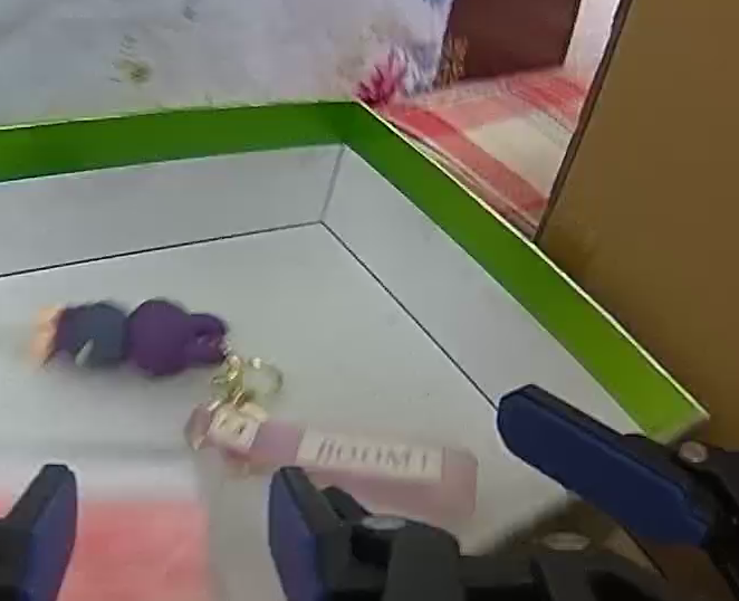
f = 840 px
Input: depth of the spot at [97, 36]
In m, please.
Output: 0.385 m.
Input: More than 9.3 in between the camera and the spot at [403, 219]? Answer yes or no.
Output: Yes.
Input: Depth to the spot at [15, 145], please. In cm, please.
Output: 28.8 cm.
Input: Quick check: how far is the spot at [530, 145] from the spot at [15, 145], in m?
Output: 0.372 m.
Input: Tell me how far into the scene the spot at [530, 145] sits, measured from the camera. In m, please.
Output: 0.564 m.
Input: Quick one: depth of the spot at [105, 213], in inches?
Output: 12.7 in.
